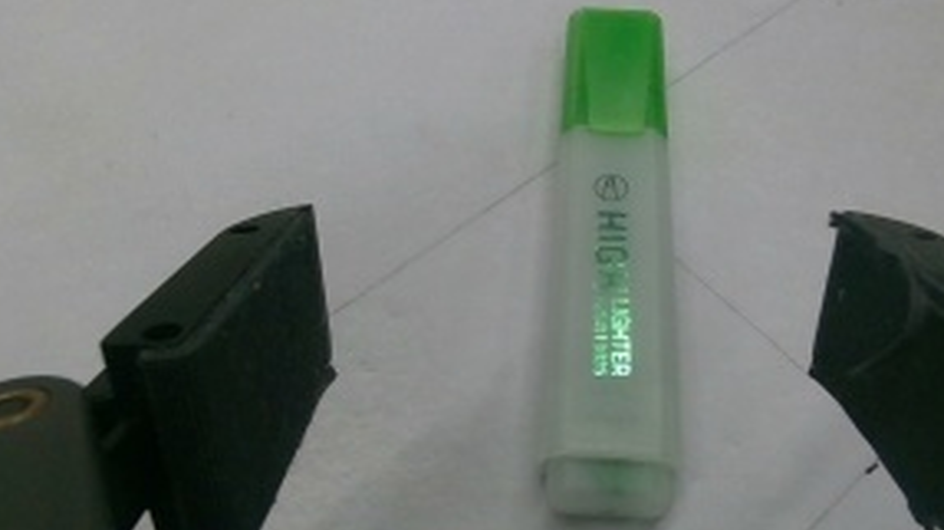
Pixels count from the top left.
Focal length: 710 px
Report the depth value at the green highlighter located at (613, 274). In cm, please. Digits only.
13.9
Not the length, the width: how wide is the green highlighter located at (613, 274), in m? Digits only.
0.024
